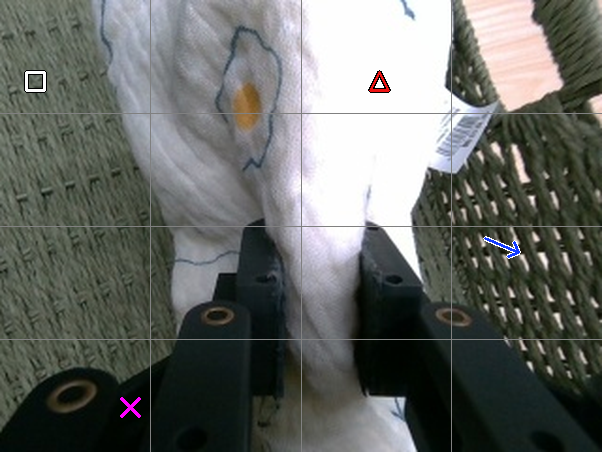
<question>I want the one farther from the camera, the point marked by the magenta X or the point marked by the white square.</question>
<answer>the point marked by the white square</answer>
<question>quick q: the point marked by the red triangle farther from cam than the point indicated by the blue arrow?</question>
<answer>no</answer>
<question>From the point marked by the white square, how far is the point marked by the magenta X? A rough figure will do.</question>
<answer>18cm</answer>
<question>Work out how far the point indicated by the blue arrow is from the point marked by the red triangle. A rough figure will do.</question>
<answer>14cm</answer>
